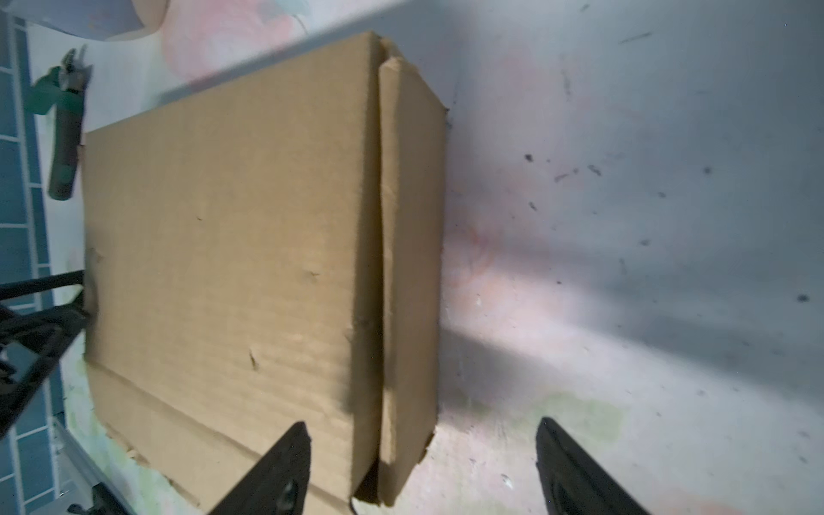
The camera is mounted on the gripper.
Would the jaws have to travel up or down in the wrist-cam image to be aimed directly at the cardboard at pixel x=264, y=229?

up

I need to line up with the cardboard at pixel x=264, y=229. How far sideways, in inches?

left: 2.6

From the fingertips, how far forward (along the gripper axis) is the cardboard at pixel x=264, y=229, in inches?

2.3

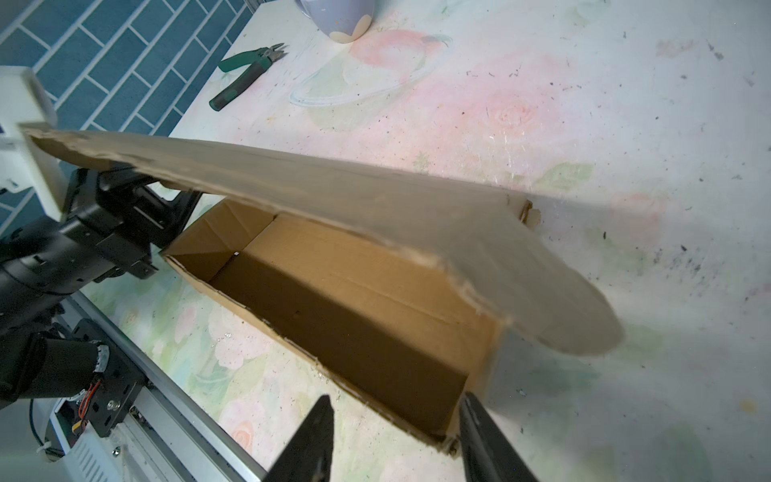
I need to line up with the box at pixel x=365, y=312. How far sideways, in inches?

left: 0.9

From the fingertips, how far forward (along the gripper axis) is the box at pixel x=365, y=312, in inches?

5.6

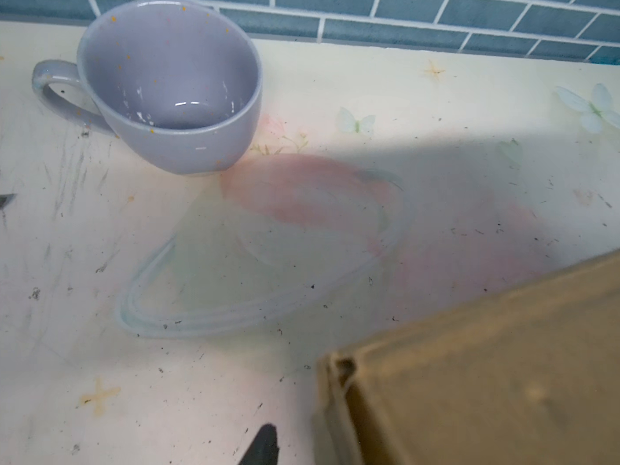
I need to line up with the cup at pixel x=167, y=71. How far sideways, in inches?

left: 5.3

From the fingertips, how far forward (along the gripper axis) is the cup, in inches?

9.5

